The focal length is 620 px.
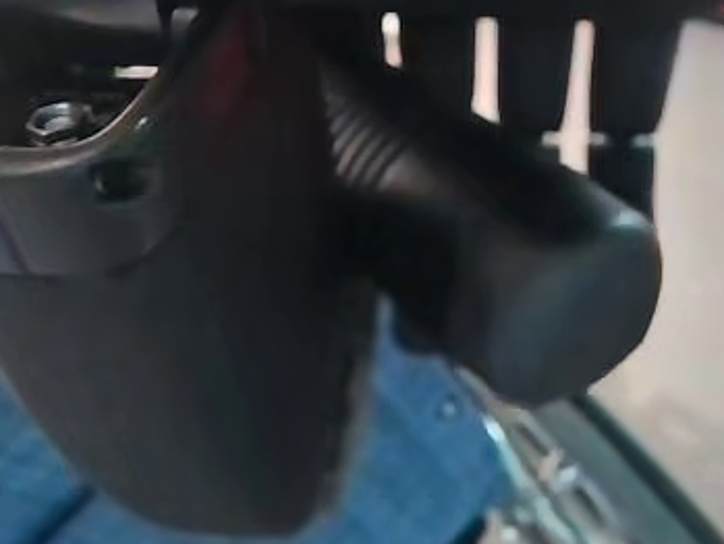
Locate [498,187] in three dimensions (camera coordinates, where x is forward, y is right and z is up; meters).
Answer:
(0.081, 0.018, 0.011)

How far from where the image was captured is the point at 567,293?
0.075m

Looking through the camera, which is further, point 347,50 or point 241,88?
point 347,50

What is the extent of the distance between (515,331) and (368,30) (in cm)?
4.9

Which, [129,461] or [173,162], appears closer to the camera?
[173,162]

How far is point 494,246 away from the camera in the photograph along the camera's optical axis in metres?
0.079

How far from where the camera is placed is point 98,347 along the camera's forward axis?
0.233ft

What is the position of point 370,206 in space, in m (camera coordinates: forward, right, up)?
(0.085, 0.001, 0.009)

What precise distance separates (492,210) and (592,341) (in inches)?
0.86

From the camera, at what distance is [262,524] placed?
0.312 feet

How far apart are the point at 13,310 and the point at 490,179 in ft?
0.182

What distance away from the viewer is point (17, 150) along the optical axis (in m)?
0.060

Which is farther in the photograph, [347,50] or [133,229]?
[347,50]

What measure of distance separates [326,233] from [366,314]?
0.017 m

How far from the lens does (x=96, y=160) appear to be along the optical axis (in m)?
0.058

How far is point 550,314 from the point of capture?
7.6 cm

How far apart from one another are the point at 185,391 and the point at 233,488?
0.021 metres

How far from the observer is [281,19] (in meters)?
0.067

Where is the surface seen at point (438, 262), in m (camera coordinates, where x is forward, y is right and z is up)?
(0.083, 0.010, 0.001)

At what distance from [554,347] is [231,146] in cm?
4.6

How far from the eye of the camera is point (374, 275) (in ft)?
0.291
